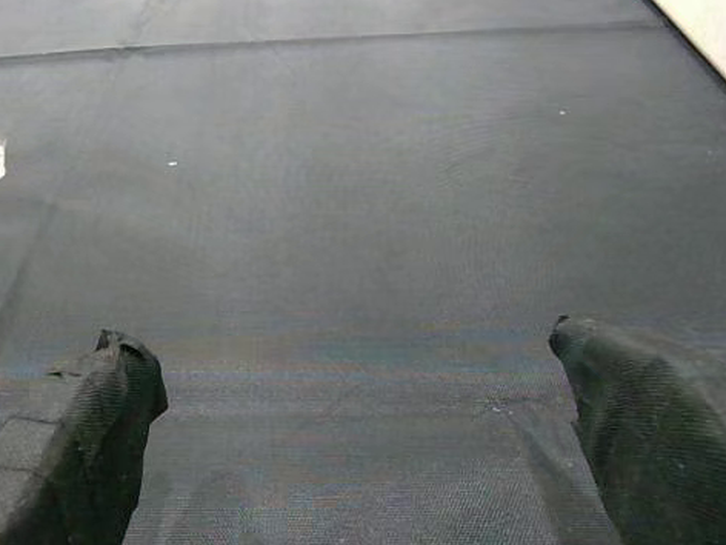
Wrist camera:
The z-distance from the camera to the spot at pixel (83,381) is 78 mm.
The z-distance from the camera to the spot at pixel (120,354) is 88 mm.
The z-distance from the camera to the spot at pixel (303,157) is 282 mm.
